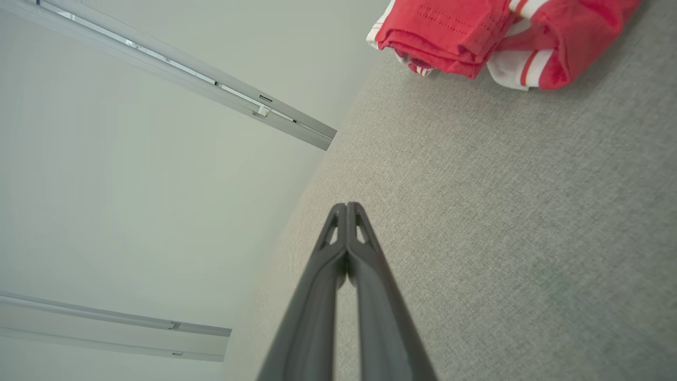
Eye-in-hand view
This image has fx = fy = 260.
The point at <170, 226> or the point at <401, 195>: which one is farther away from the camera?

The point at <170, 226> lies farther out.

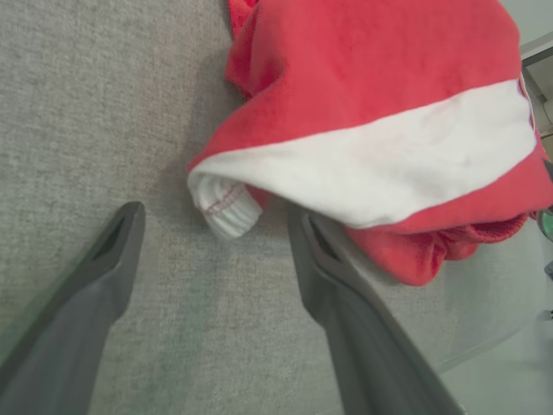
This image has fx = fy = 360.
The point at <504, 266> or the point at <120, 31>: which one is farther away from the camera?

The point at <504, 266> lies farther out.

